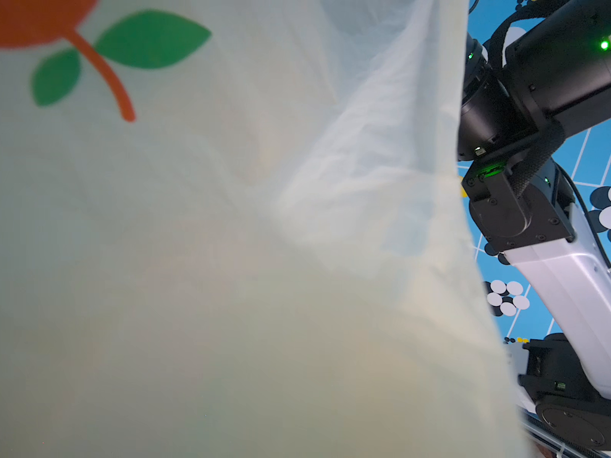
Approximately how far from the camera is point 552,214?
17.7 cm

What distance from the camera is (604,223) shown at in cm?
47.7

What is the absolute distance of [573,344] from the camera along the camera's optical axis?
0.749 ft

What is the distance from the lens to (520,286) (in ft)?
2.02

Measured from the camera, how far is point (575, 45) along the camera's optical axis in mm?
119

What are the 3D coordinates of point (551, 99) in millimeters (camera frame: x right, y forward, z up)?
(152, 138, 75)

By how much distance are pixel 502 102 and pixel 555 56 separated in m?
0.04

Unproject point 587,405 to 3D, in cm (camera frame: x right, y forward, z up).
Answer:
(28.7, 24.0, -16.9)

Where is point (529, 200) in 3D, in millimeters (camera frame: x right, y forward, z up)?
(172, 178, 20)

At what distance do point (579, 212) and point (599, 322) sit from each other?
0.10 metres

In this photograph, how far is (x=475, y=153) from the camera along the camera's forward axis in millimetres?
192

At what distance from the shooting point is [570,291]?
20.4 cm

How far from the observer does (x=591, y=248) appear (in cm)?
18.7

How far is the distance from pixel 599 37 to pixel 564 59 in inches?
0.59

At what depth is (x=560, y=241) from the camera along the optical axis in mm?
186
